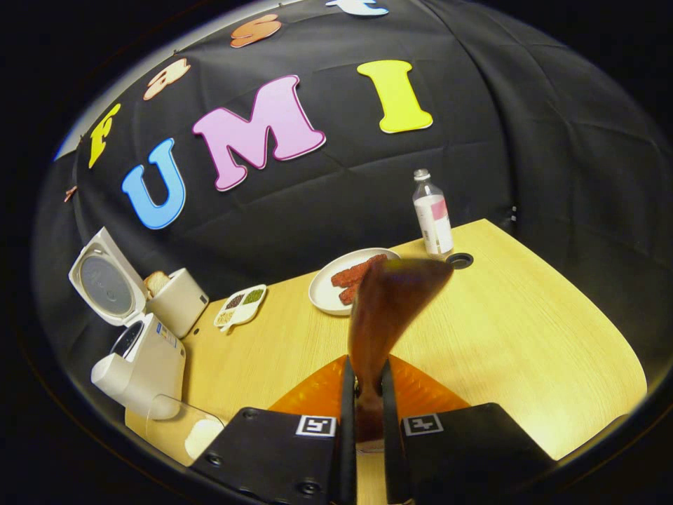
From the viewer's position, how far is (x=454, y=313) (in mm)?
277

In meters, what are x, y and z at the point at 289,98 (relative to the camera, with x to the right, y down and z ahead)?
(-0.154, -0.493, 0.488)

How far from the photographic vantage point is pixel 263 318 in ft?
1.555

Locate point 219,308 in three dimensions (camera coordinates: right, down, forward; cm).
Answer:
(-36.9, 19.2, 61.1)

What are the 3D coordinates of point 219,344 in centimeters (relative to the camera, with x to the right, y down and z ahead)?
(-28.5, 23.9, 43.7)

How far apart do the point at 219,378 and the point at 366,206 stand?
23.89 inches

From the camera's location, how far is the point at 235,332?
45.9 cm

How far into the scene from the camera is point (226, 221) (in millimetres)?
648

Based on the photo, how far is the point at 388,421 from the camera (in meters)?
0.063

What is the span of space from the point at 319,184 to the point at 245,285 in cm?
46.5

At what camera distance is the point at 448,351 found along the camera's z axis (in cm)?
22.7

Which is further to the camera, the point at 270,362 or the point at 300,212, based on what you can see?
the point at 300,212

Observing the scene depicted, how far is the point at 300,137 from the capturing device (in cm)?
54.4

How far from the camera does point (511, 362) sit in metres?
0.166

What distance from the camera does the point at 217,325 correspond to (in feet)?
1.618

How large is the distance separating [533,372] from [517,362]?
0.028 meters

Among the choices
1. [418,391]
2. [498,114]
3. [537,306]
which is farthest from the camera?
[498,114]

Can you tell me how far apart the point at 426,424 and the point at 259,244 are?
69.2 cm

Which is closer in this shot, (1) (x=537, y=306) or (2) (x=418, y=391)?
(2) (x=418, y=391)

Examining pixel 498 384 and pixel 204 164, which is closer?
pixel 498 384

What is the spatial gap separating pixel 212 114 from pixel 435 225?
28.77 inches

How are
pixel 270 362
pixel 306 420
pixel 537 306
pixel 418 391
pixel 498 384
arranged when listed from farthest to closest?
pixel 270 362, pixel 537 306, pixel 498 384, pixel 418 391, pixel 306 420

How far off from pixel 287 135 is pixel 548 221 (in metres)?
0.853
